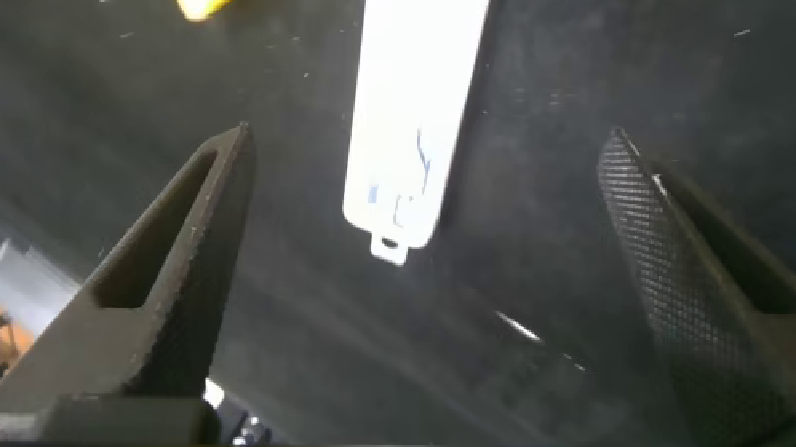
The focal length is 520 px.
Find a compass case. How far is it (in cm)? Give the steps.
Pixel: (424, 56)
Opposite edges: (359, 61), (472, 74)
Size in the image = √((472 - 359)² + (74 - 61)²) = 114 px
Real size ≈ 3.9 cm
Depth = focal length × real size / size in the image = 520 × 3.9 / 114 = 17.8 cm
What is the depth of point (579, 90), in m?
0.156
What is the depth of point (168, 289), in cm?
8.3
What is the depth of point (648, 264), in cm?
10.9
